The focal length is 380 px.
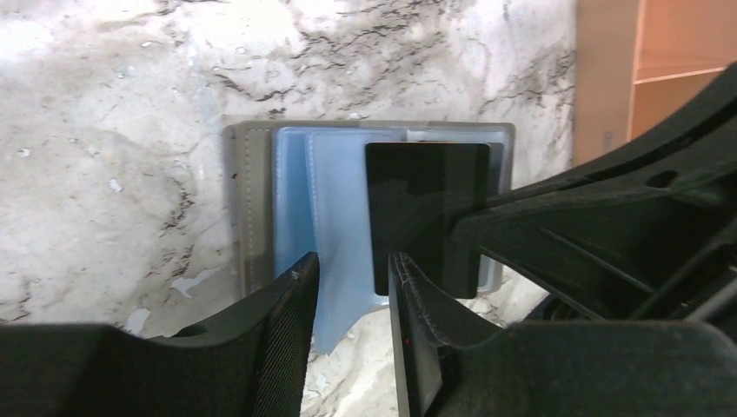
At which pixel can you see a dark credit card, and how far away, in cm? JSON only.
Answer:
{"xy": [426, 200], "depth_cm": 17.2}

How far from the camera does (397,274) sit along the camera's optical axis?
0.385ft

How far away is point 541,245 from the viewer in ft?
0.531

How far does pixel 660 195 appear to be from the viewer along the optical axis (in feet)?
0.422

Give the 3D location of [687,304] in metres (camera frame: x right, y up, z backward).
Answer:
(0.113, -0.033, -0.134)

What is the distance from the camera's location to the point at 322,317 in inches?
6.81

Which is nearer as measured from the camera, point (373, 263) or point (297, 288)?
point (297, 288)

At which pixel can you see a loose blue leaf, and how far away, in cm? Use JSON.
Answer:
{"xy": [343, 261], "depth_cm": 16.9}

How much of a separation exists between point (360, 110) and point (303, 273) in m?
0.093

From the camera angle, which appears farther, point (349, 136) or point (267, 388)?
point (349, 136)

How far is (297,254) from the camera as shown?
15.8 cm

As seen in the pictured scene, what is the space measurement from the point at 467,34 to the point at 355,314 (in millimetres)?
167

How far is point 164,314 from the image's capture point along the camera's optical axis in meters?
0.142

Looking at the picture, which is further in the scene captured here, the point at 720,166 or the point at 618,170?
the point at 618,170

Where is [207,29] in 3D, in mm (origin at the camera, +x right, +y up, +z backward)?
(-58, 64, -131)

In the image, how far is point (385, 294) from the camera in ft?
0.632

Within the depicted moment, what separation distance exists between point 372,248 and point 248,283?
0.189 feet

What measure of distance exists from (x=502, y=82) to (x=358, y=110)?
118 mm

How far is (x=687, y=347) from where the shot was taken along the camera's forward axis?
0.108 ft
